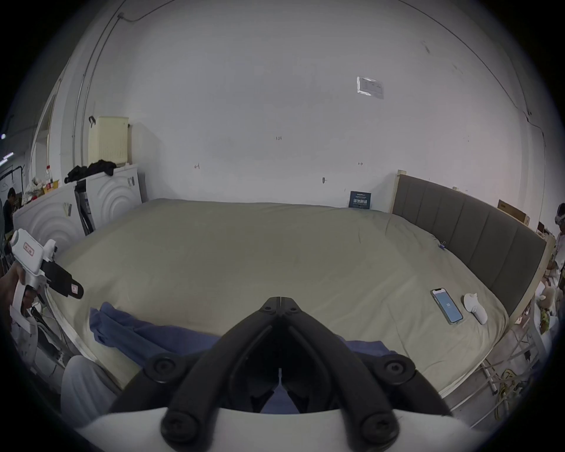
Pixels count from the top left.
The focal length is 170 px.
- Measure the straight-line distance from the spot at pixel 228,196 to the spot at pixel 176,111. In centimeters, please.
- Just about 87.3cm.
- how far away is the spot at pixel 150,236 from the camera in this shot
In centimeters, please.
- Roughly 60.5cm from the viewpoint.
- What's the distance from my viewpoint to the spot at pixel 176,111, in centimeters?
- 96.0cm from the camera.
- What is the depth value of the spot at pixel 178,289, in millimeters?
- Roughly 370mm from the viewpoint.
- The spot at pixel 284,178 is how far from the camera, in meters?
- Roughly 1.160m.
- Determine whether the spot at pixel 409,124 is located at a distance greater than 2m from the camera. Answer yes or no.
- No
